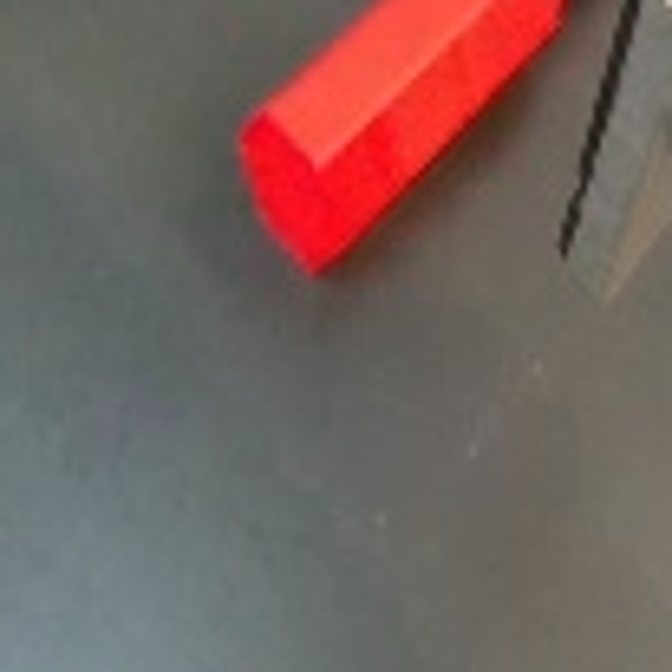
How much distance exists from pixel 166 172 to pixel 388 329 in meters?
0.042

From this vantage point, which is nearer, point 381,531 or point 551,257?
point 381,531

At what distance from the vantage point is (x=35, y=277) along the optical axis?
0.158 metres

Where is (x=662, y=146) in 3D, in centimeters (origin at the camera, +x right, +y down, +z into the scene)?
(3.6, -1.6, 11.4)

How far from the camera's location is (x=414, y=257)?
16.4 centimetres

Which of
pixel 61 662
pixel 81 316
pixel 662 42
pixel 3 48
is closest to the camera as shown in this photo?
pixel 662 42

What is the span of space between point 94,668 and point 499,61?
9.3 cm

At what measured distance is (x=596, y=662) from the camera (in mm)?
140

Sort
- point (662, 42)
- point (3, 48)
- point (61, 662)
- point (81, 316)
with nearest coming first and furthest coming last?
point (662, 42) → point (61, 662) → point (81, 316) → point (3, 48)

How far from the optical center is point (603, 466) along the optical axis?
15.1 centimetres

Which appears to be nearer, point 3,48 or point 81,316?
point 81,316

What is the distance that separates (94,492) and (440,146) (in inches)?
2.59

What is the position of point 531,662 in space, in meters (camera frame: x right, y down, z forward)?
(0.026, 0.032, 0.139)

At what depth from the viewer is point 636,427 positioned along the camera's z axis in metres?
0.154

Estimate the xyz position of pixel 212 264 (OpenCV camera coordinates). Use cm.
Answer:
(-2.0, -0.9, 16.1)

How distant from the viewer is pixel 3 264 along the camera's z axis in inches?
6.24

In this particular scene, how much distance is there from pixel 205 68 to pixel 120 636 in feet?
0.253

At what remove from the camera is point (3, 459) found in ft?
0.478

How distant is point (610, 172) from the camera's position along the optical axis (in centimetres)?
11.8

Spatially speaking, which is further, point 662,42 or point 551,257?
point 551,257

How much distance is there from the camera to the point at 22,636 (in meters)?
0.136

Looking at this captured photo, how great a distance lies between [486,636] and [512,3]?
0.075 meters

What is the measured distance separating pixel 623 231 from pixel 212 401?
6.2 cm
